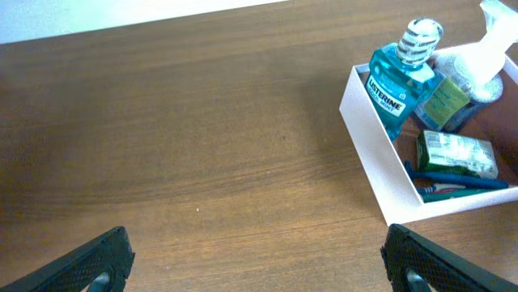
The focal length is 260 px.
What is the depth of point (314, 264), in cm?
31.6
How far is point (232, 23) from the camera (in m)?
0.54
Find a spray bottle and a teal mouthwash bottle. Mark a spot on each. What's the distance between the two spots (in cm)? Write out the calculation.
Spray bottle: pixel (470, 88), depth ≈ 30.1 cm
Teal mouthwash bottle: pixel (401, 80), depth ≈ 28.3 cm
Difference in the image plane ≈ 9.1 cm
Depth difference = 30.1 - 28.3 = 1.8 cm
Total distance = √(difference in the image plane² + depth difference²) = √(9.1² + 1.8²) = 9.3 cm
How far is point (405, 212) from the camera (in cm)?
28.2
